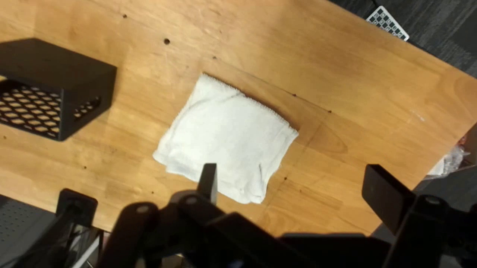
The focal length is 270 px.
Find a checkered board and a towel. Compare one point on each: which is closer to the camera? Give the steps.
Checkered board: at (381, 19), depth: about 115.1 cm
Towel: at (227, 131), depth: about 47.1 cm
Depths: 47.1 < 115.1
Answer: towel
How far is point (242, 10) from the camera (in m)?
0.402
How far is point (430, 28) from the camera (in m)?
1.181
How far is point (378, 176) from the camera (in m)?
0.144
